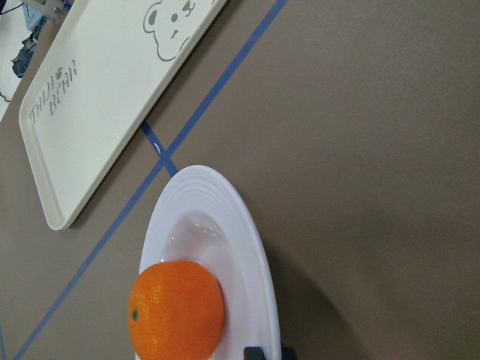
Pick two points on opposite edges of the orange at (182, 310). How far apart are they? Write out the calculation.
True span ≈ 6.1 cm
Opposite edges: (128, 310), (224, 310)
Span in pixels = 224 - 128 = 96 px
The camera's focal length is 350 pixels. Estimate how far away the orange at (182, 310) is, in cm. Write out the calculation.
Depth = focal length · true span / span in pixels = 350 · 6.1 / 96 = 22.2 cm
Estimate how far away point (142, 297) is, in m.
0.214
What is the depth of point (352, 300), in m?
0.213
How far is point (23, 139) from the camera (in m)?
0.521
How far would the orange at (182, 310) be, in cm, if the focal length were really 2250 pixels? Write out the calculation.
Depth = focal length · true span / span in pixels = 2250 · 6.1 / 96 = 143.0 cm
